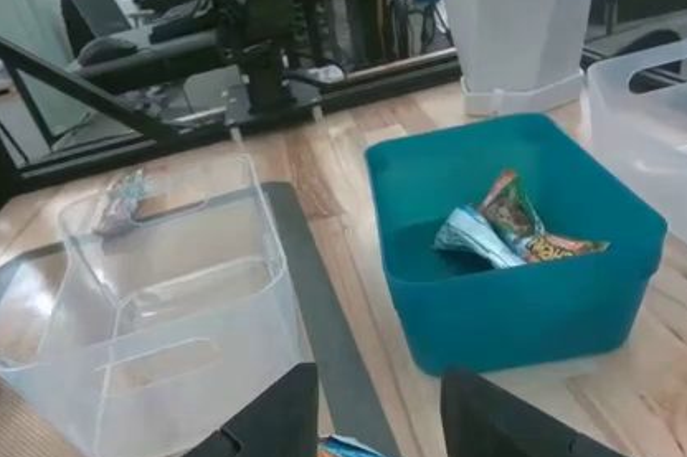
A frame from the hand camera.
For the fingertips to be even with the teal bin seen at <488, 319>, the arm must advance 135 mm.
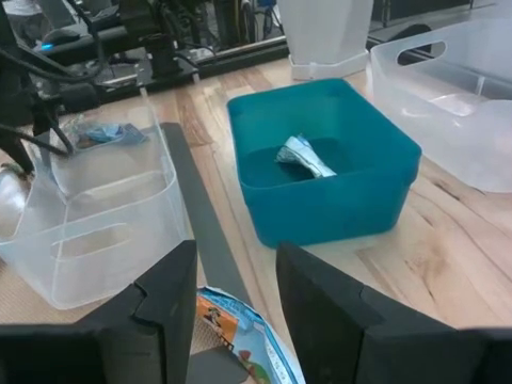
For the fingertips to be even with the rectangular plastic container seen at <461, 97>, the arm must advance 317 mm.
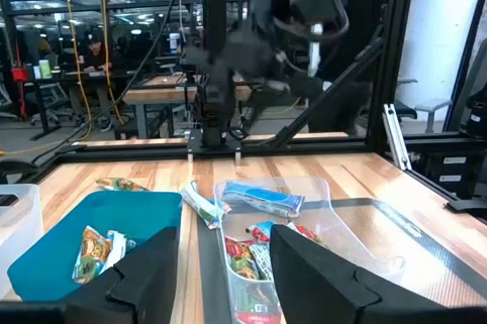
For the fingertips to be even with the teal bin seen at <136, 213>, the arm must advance 302 mm.
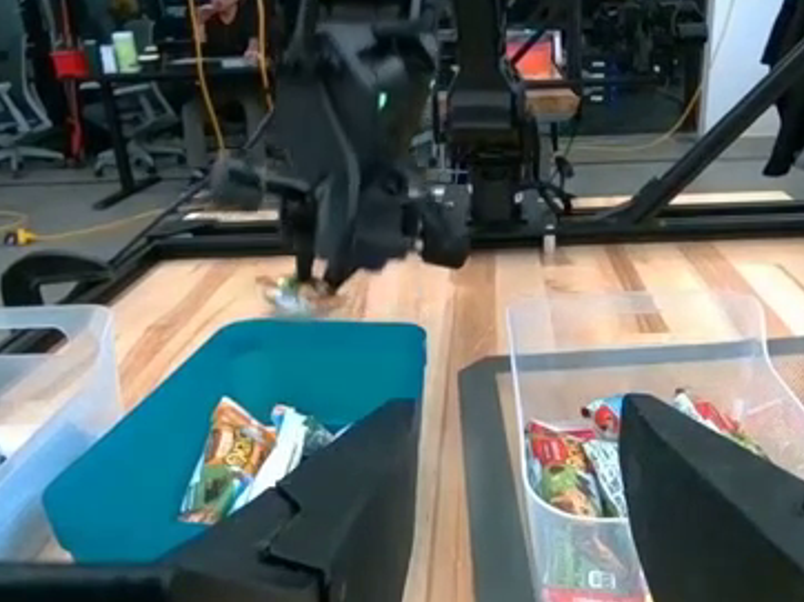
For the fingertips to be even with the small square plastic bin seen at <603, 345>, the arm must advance 380 mm.
